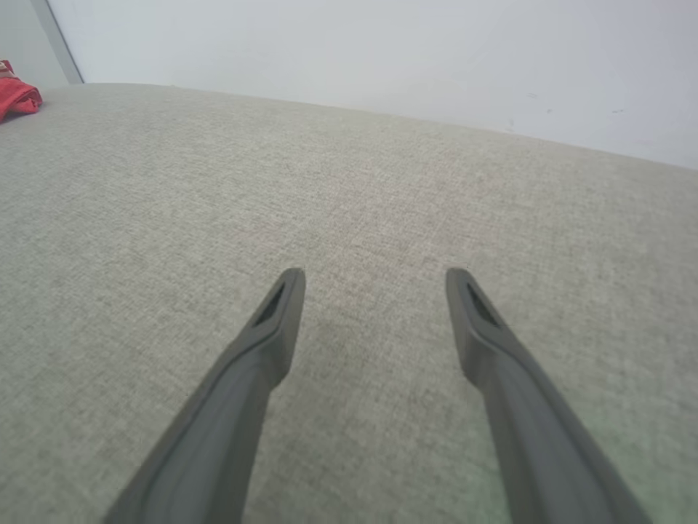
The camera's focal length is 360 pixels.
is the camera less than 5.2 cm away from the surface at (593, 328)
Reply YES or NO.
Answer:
NO
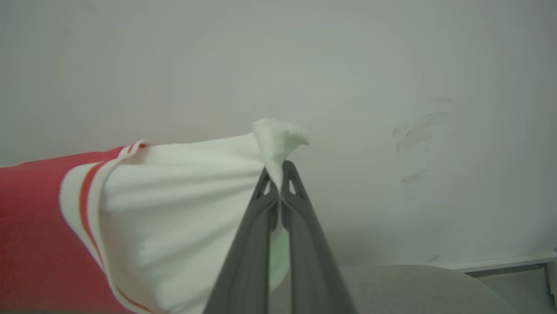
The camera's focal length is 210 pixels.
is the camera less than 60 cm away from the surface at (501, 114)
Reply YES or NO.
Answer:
YES
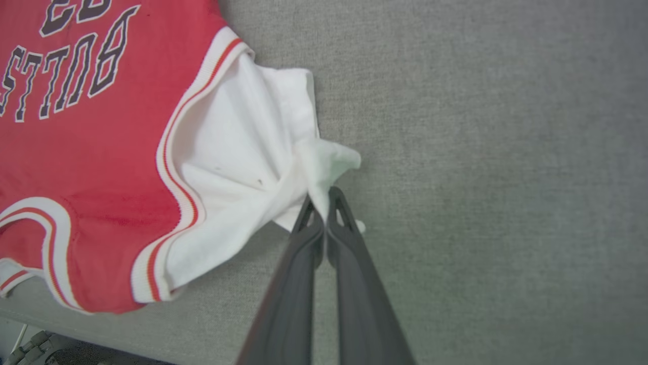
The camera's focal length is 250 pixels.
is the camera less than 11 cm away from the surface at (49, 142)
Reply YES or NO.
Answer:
NO
